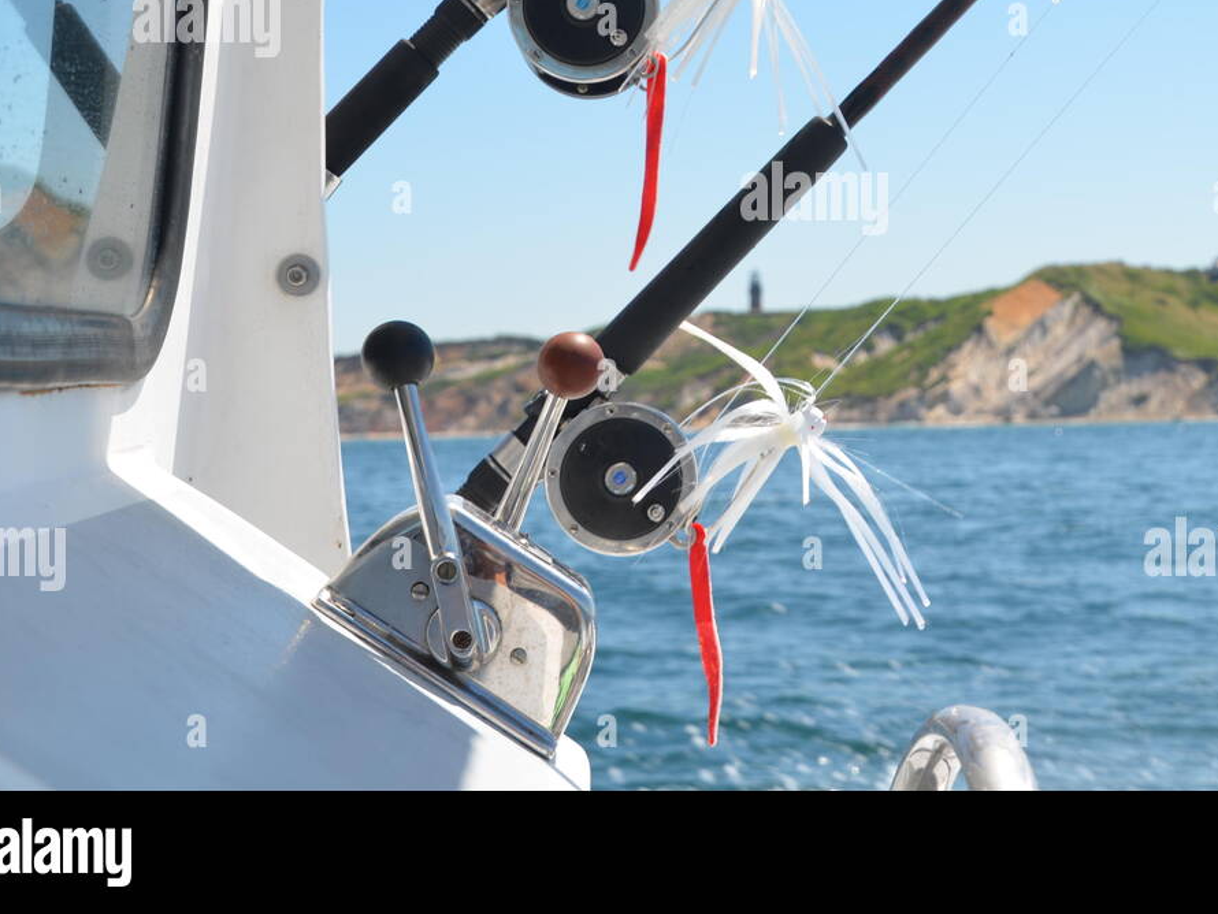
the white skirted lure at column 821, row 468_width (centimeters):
10
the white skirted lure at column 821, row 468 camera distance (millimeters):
1381
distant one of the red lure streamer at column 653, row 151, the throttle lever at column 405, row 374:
red lure streamer
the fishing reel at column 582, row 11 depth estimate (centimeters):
148
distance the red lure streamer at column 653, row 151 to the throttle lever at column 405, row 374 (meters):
0.27
